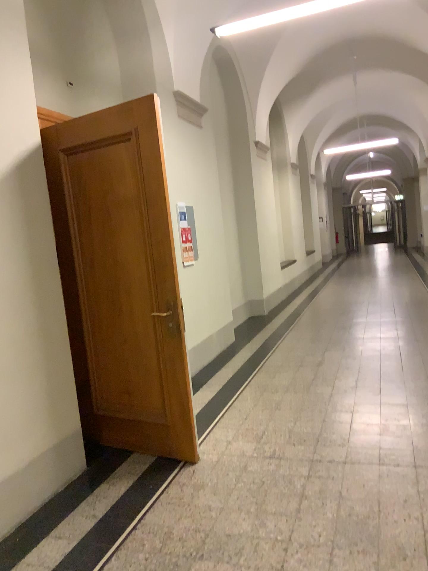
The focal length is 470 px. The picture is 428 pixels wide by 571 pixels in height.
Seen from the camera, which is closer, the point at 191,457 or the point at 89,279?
the point at 191,457

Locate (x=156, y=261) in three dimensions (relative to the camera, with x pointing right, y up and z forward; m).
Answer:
(-0.37, 0.12, 3.05)

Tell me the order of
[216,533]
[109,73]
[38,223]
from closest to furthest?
[216,533] → [38,223] → [109,73]

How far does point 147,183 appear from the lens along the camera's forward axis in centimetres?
299

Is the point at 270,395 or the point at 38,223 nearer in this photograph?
the point at 38,223

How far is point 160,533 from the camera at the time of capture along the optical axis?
238 centimetres

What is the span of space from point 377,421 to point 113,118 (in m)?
2.77

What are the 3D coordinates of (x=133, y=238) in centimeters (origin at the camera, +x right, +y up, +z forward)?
(-53, 27, 314)

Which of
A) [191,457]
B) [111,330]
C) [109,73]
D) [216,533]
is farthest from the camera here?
[109,73]

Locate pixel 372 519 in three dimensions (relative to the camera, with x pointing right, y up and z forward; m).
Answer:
(0.78, -1.17, 2.31)

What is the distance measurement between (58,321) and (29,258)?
0.45 metres

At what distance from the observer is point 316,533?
7.38 ft

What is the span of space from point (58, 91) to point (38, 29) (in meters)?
0.45

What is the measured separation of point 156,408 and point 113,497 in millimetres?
664

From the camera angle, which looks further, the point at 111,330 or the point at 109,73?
the point at 109,73

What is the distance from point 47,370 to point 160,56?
11.2 ft

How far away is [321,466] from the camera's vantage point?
2.86 metres

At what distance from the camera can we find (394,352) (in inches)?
195

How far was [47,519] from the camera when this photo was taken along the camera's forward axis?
8.50 ft

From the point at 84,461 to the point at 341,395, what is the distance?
211 centimetres

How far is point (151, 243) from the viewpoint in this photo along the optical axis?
304 cm

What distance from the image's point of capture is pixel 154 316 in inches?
123

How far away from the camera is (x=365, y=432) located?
3234 mm
